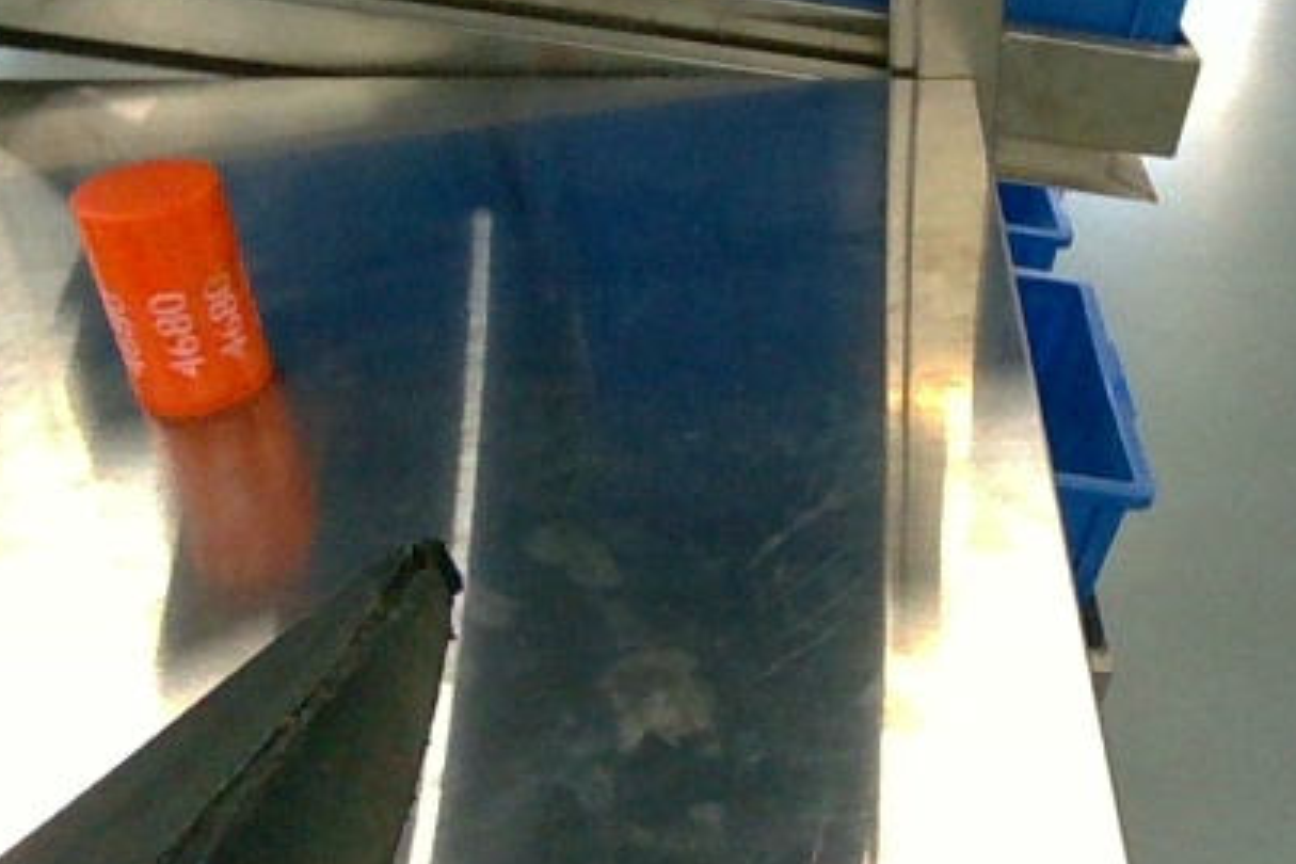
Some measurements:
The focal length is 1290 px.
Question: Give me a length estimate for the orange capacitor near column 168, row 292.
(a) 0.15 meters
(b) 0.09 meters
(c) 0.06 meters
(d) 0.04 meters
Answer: (b) 0.09 meters

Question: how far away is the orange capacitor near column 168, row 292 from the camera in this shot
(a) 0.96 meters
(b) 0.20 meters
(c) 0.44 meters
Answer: (c) 0.44 meters

